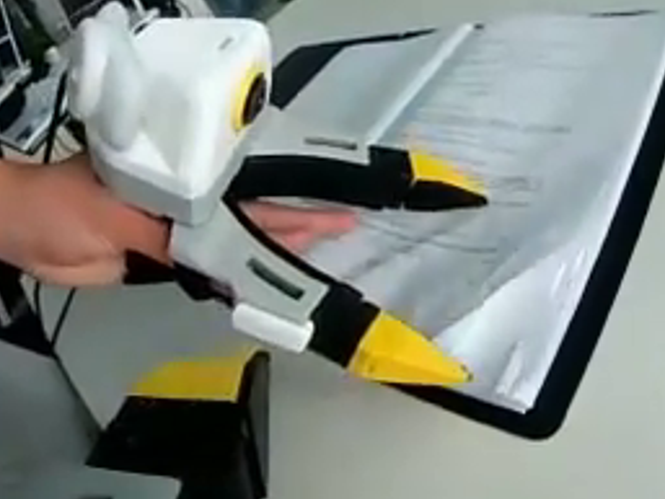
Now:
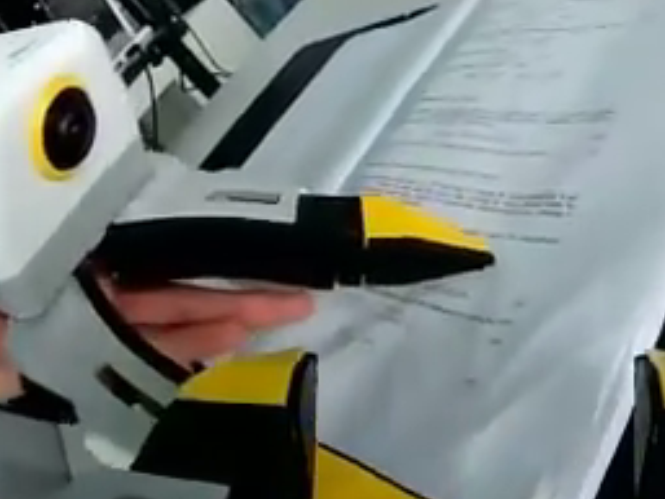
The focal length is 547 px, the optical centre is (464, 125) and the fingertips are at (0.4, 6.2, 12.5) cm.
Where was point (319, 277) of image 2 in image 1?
[375, 202]
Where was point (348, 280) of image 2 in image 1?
[392, 205]
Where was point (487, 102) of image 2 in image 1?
[477, 112]
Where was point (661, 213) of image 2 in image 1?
[596, 196]
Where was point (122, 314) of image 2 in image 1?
[254, 222]
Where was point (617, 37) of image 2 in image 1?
[576, 78]
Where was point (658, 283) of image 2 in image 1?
[592, 238]
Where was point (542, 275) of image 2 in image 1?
[517, 224]
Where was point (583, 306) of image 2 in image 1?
[544, 243]
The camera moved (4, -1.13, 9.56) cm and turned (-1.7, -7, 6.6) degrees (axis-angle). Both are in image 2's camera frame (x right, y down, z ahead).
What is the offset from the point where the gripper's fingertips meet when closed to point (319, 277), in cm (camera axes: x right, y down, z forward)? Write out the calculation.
Match in image 1: (375, 202)
Lens distortion: small
Without the rotation = (375, 202) rotated by (1.7, 7, -6.6) degrees = (451, 191)
Parallax in x = 451 - 319 = 132 px
Pixels from centre = 451 - 464 = -13 px
Depth = (focal length * move right - pixels from centre * move ahead) / parallax = (547 * 4 - (-13) * 9.56) / 132 = (2188 - (-124.28)) / 132 = 2312.28 / 132 = 17.5 cm
Right of the camera ~ -4.9 cm
Down from the camera ~ 5.1 cm
Offset = (right, down, depth) - fingertips = (-4.9, 5.1, 17.5) - (0.4, 6.2, 12.5) = (-5.3, -1.1, 5.0) cm
Would the fingertips close on that exact spot? no
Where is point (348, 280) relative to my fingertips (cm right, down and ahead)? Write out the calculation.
Match in image 1: (392, 205)
Lens distortion: small
Without the rotation = (392, 205) rotated by (1.7, 7, -6.6) degrees = (468, 192)
Parallax in x = 468 - 348 = 120 px
Pixels from centre = 468 - 464 = 4 px
Depth = (focal length * move right - pixels from centre * move ahead) / parallax = (547 * 4 - 4 * 9.56) / 120 = (2188 - 38.24) / 120 = 2149.76 / 120 = 17.9 cm
Right of the camera ~ -4.0 cm
Down from the camera ~ 5.3 cm
Offset = (right, down, depth) - fingertips = (-4.0, 5.3, 17.9) - (0.4, 6.2, 12.5) = (-4.4, -0.9, 5.4) cm
Would the fingertips close on that exact spot? no
